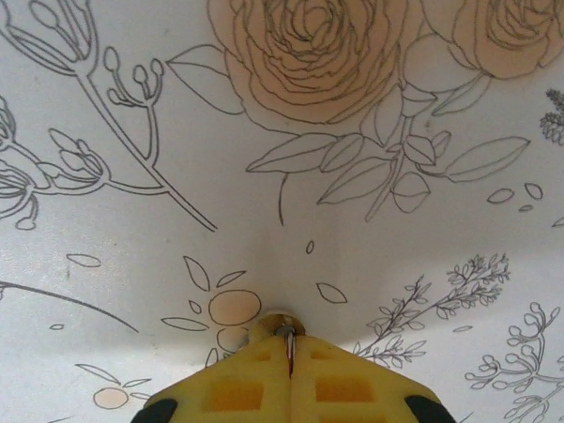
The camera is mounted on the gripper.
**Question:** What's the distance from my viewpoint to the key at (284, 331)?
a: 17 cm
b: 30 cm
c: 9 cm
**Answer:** c

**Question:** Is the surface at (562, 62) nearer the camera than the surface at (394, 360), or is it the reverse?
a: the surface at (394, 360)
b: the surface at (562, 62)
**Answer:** b

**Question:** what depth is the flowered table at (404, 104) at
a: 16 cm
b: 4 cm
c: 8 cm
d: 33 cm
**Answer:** c

